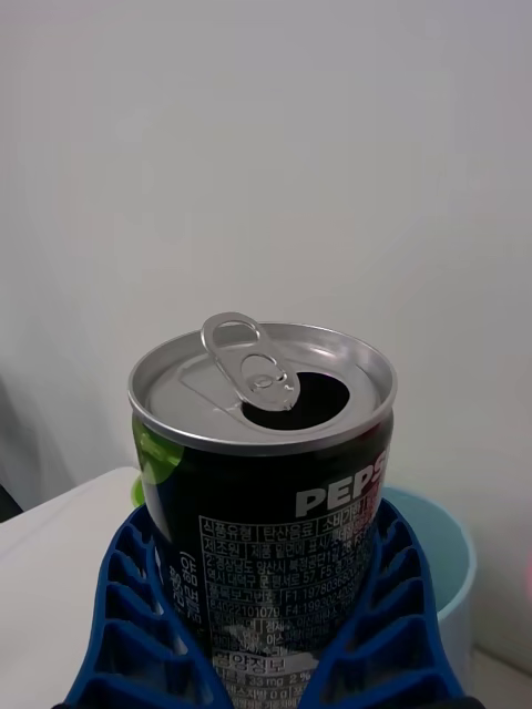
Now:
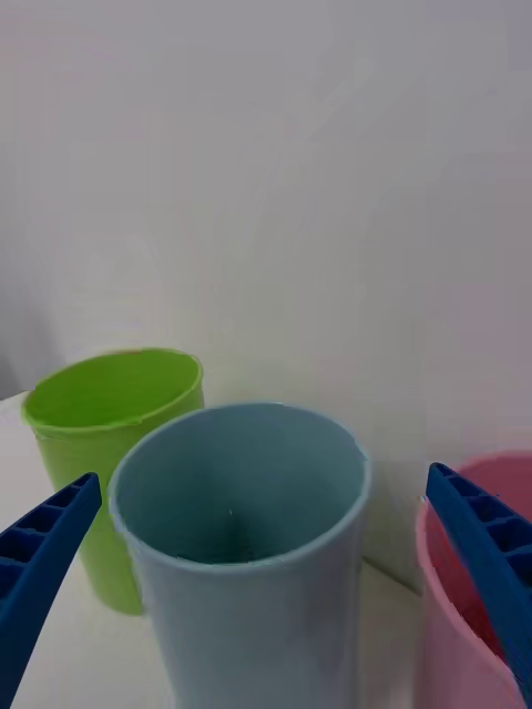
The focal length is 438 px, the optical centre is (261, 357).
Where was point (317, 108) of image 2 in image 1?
[373, 228]
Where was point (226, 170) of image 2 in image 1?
[290, 276]
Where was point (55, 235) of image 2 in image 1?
[118, 331]
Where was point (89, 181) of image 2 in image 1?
[155, 285]
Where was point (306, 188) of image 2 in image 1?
[366, 290]
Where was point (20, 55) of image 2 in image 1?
[95, 189]
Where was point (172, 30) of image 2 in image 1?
[239, 171]
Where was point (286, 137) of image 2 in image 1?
[346, 251]
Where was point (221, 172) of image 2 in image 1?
[285, 278]
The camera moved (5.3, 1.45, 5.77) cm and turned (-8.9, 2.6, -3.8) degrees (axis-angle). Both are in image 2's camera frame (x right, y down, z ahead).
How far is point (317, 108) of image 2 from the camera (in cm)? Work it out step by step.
In image 1: (373, 228)
Lens distortion: small
Corrected for the turn = (373, 228) rotated by (8.9, -2.6, 3.8) degrees = (369, 160)
Disparity in x = 369 - 317 = 52 px
Pixels from centre = 369 - 261 = 108 px
Depth = (focal length × move right - pixels from centre × move ahead) / disparity = (438 × 5.3 - 108 × 5.77) / 52 = (2321.4 - 623.16) / 52 = 1698.24 / 52 = 32.7 cm
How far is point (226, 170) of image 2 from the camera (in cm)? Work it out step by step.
In image 1: (290, 276)
Lens distortion: small
Corrected for the turn = (290, 276) rotated by (8.9, -2.6, 3.8) degrees = (279, 205)
Disparity in x = 279 - 226 = 53 px
Pixels from centre = 279 - 261 = 18 px
Depth = (focal length × move right - pixels from centre × move ahead) / disparity = (438 × 5.3 - 18 × 5.77) / 53 = (2321.4 - 103.86) / 53 = 2217.54 / 53 = 41.8 cm
